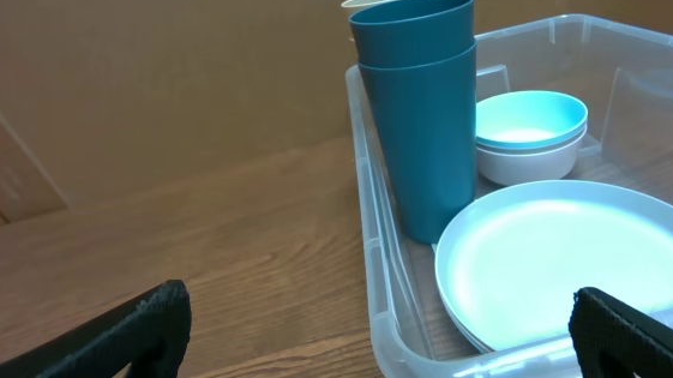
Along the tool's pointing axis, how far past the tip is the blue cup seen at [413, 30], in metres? 0.18 meters
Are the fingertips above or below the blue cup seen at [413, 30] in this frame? Below
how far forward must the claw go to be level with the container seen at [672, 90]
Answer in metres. 0.25 meters
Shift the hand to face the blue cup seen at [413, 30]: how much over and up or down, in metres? Right by 0.02 meters, then up by 0.04 meters
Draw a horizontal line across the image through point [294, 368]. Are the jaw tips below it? No
